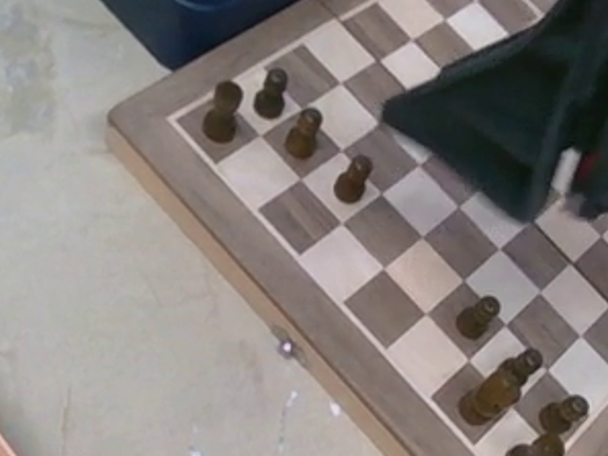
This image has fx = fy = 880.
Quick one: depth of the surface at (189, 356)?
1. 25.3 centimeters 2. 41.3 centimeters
2
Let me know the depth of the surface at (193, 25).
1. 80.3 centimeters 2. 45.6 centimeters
2
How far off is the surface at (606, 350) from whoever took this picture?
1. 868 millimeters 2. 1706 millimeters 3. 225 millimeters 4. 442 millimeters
4
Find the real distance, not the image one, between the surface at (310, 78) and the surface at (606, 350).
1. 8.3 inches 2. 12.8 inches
1
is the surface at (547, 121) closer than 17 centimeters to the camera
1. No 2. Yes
1
